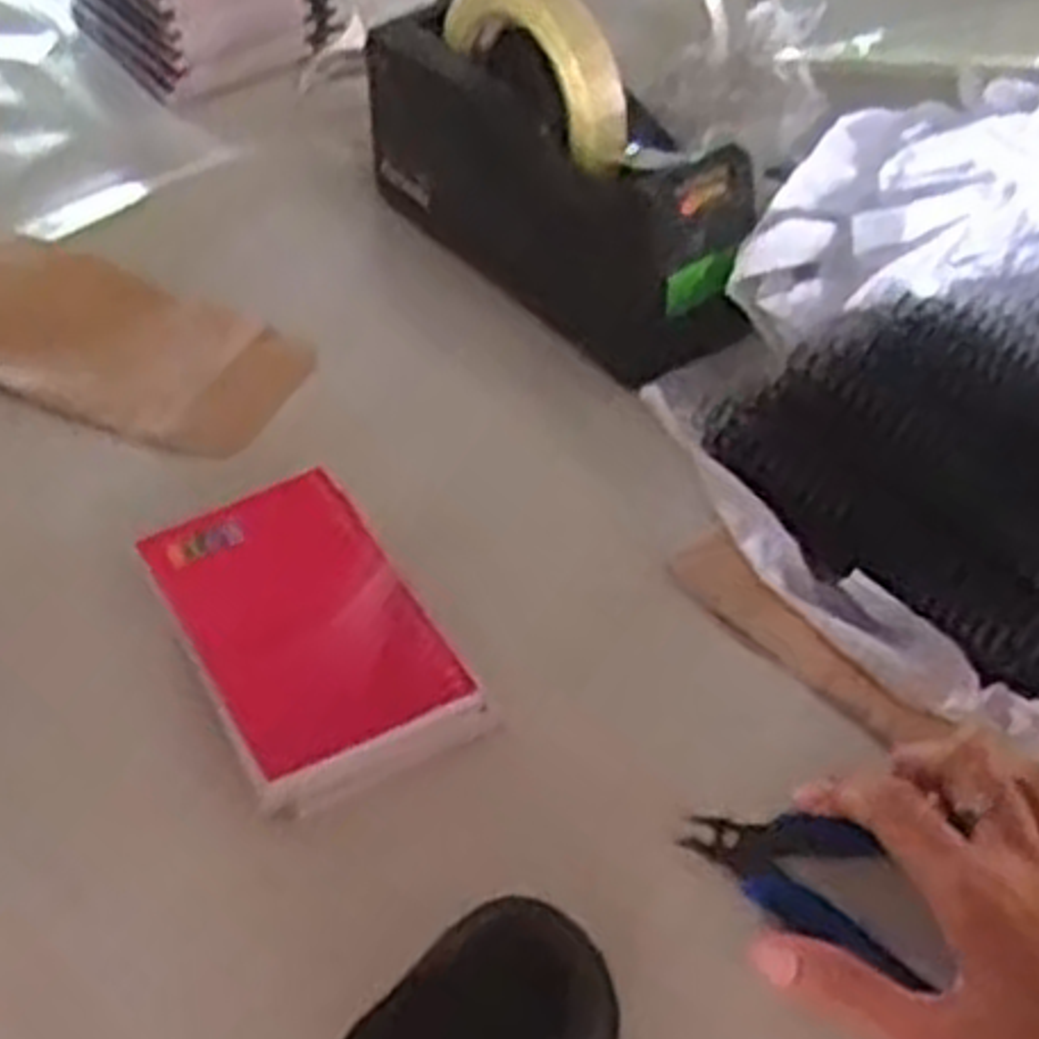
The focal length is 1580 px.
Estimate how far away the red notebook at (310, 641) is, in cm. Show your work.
Edges: (245, 496), (385, 771)
Actual span ≈ 11.3 cm
Span in pixels = √((385 − 245)² + (771 − 496)²) = 309 px
Depth = focal length × actual span / span in pixels = 1580 × 11.3 / 309 = 57.8 cm
